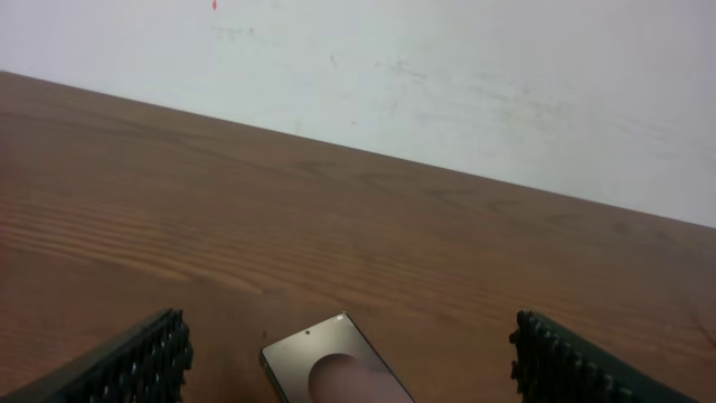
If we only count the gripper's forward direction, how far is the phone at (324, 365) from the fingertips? 11.0 cm.
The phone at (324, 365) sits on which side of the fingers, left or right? My answer: left.
